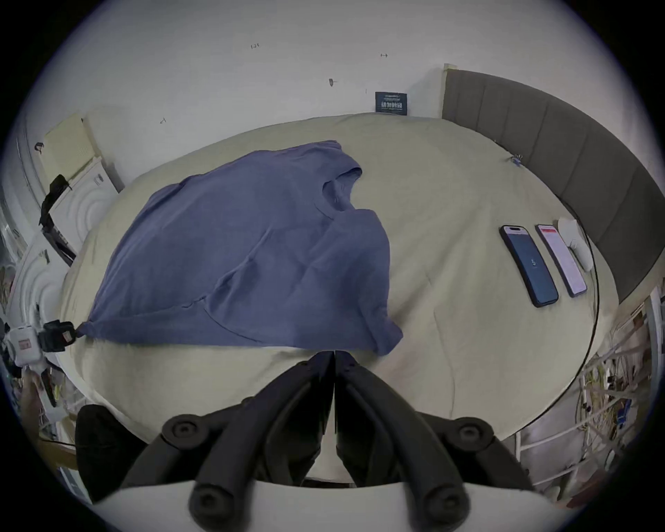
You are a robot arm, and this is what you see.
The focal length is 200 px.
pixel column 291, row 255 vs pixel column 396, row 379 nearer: Pixel column 396, row 379
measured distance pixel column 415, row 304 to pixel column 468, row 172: 14.4 inches
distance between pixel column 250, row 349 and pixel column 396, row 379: 6.0 inches
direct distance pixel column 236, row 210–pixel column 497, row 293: 16.1 inches
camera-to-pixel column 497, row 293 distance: 7.5 inches
